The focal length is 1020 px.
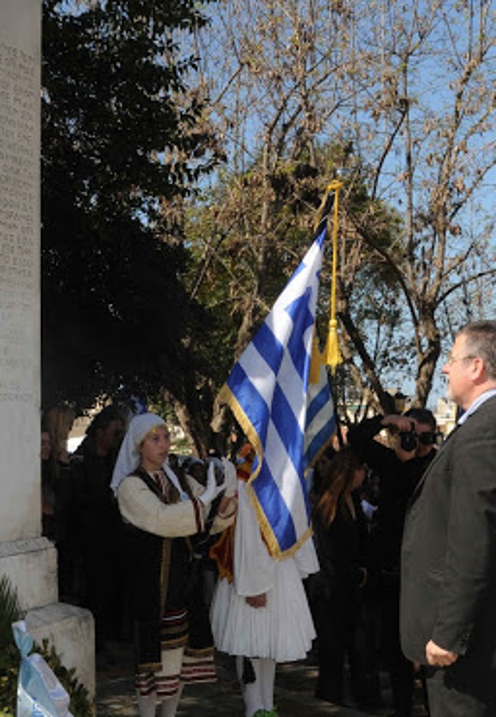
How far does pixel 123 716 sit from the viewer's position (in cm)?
616

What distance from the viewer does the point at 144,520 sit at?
5.36m

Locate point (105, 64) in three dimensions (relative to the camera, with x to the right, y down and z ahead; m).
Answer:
(-1.47, -3.03, 10.53)

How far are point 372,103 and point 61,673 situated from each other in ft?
44.5

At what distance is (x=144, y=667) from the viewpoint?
5.44 meters

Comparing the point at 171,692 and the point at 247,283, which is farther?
the point at 247,283

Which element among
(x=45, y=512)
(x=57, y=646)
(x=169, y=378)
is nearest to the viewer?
(x=57, y=646)

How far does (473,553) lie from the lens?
11.7ft

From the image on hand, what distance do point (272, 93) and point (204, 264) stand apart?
299cm

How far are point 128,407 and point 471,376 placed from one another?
7472 millimetres

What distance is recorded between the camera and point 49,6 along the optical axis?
1058 cm

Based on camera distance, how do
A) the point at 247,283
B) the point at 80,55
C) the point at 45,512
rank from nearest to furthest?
the point at 45,512
the point at 80,55
the point at 247,283

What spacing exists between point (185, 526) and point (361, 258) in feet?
44.7

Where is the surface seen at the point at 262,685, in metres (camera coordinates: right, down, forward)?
(0.08, 1.87, 5.82)

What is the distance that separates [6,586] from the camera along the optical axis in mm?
4670

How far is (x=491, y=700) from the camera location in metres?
3.70

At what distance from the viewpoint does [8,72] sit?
5.09 m

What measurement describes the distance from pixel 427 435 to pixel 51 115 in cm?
608

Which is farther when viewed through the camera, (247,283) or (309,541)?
(247,283)

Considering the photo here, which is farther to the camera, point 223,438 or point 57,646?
point 223,438

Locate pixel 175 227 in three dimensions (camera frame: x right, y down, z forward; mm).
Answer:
(-988, -1772, 13837)

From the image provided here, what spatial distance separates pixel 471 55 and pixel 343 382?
353 inches

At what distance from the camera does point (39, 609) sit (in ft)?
16.4
